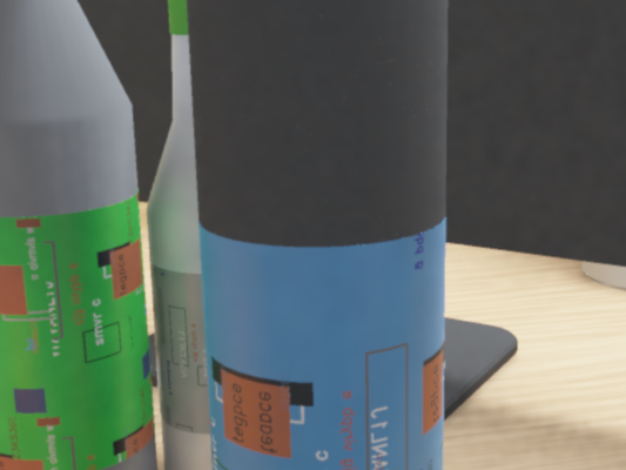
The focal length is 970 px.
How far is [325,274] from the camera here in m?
0.309

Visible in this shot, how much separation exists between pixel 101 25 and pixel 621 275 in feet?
1.379

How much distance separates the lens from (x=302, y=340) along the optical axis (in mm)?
316

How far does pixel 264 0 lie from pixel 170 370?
0.204 metres

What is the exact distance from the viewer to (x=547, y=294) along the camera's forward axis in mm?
734

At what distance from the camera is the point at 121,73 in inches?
25.71

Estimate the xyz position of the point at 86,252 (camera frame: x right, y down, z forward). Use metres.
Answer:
(-0.089, 0.007, 0.388)

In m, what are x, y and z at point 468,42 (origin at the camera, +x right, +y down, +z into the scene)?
(0.083, -0.103, 0.516)

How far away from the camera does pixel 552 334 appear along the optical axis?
65.3cm

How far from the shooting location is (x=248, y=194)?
1.016 ft

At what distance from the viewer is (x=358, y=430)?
1.066 feet

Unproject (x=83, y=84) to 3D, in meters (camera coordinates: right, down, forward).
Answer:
(-0.088, -0.058, 0.381)

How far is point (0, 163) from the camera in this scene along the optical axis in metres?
0.372

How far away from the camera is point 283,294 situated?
313 millimetres

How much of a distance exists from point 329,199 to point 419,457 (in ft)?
0.337
